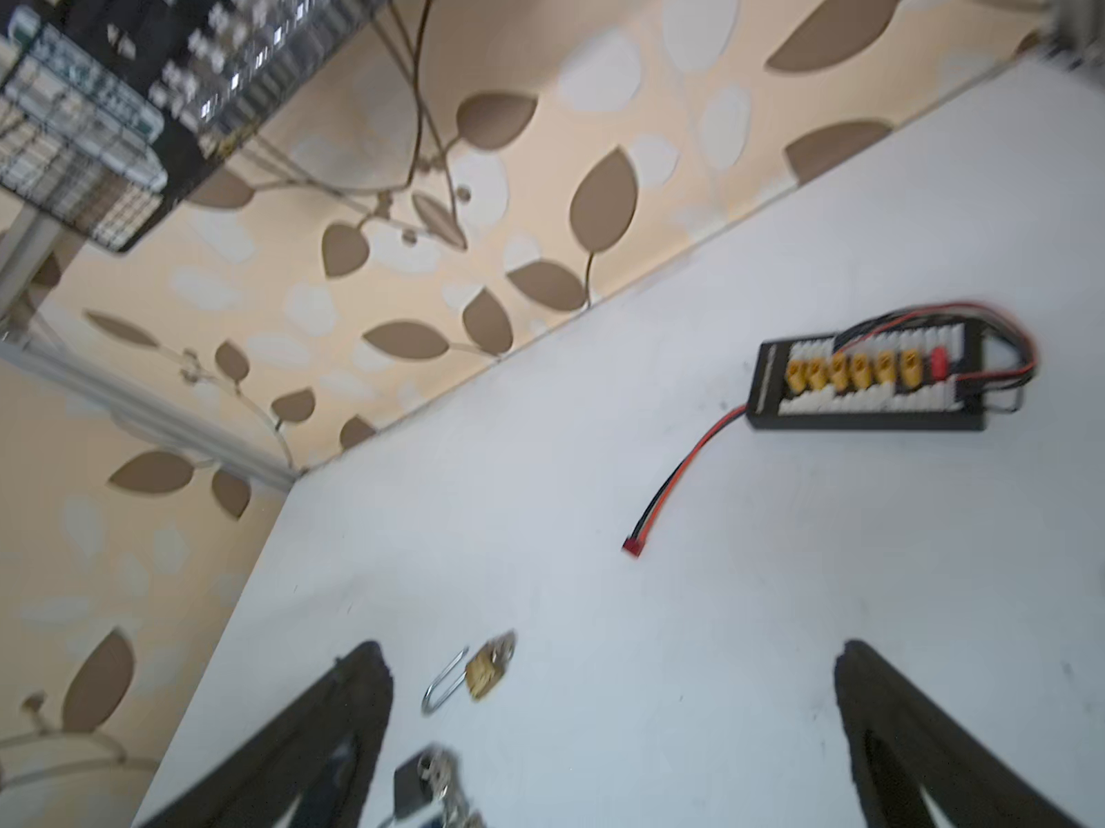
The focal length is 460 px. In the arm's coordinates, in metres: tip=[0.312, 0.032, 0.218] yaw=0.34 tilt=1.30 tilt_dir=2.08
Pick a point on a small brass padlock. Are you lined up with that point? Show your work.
Small brass padlock: pixel (487, 665)
Where the gripper would land if lowered straight down: (838, 794)
Offset right in the image ~ -0.230 m
Offset up in the image ~ 0.089 m
Image right, in the arm's axes = (cos(yaw), sin(yaw)) = (cos(0.34), sin(0.34)) = (0.943, 0.333)
Image up, in the arm's axes = (-sin(yaw), cos(yaw)) = (-0.333, 0.943)
Move = offset right * image right + offset up * image up = -0.230 * (0.943, 0.333) + 0.089 * (-0.333, 0.943) = (-0.247, 0.007) m
New position = tip + move = (0.312, 0.032) + (-0.247, 0.007) = (0.065, 0.039) m
Length of the move = sqrt((-0.247)**2 + 0.007**2) = 0.247 m
Lined up (within 0.02 m)? 0.247 >= 0.02, so no
